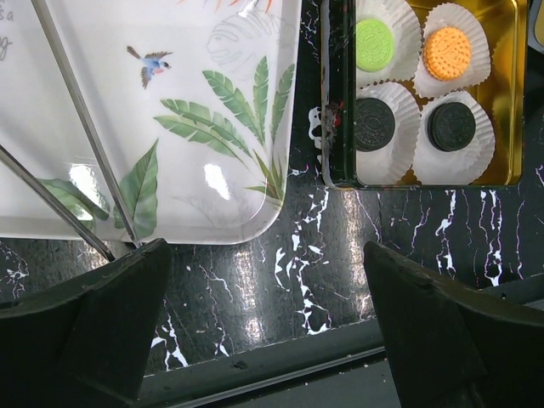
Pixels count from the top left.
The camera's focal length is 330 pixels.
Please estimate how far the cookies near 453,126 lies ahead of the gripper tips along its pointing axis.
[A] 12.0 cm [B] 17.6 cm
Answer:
B
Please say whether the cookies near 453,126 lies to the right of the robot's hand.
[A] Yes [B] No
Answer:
A
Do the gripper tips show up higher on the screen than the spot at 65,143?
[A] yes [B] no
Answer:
B
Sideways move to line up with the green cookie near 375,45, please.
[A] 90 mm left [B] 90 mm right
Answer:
B
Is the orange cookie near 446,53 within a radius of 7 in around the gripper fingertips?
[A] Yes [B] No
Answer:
B
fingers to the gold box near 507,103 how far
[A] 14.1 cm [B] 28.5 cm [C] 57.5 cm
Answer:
B
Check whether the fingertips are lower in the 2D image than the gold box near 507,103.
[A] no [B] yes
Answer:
B
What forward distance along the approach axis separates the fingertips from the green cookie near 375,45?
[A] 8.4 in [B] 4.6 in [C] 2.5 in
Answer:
A
